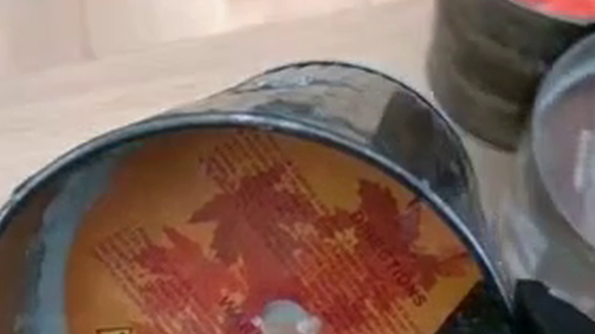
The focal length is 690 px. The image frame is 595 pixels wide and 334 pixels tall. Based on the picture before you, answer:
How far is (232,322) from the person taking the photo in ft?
0.407

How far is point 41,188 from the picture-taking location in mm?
102

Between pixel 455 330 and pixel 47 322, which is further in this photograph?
pixel 47 322

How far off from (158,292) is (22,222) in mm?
26

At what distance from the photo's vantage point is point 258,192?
0.119 meters

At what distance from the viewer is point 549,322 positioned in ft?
0.270

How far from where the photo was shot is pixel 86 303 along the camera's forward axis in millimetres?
122

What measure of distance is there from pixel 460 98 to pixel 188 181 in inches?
6.18

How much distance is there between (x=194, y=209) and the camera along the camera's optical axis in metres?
0.120

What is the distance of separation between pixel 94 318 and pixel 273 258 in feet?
0.100

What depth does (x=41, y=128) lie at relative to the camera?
0.293 m

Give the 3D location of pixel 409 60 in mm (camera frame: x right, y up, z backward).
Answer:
(47, 44, -285)

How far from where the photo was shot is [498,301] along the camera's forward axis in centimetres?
8.7

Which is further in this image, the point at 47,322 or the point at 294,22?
the point at 294,22

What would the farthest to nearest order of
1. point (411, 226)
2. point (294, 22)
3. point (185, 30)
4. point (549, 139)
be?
point (185, 30) > point (294, 22) > point (549, 139) > point (411, 226)

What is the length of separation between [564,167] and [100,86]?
19.2 centimetres

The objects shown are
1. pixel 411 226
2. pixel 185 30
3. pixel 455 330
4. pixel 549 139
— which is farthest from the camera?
pixel 185 30

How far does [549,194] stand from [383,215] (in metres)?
0.072

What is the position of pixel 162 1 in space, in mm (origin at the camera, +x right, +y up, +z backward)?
(-87, 110, -493)

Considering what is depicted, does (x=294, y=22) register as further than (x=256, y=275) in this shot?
Yes

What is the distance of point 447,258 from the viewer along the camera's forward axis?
0.369ft

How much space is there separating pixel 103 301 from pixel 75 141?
178mm

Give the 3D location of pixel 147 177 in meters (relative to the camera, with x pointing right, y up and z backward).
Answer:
(-0.023, -0.002, -0.119)
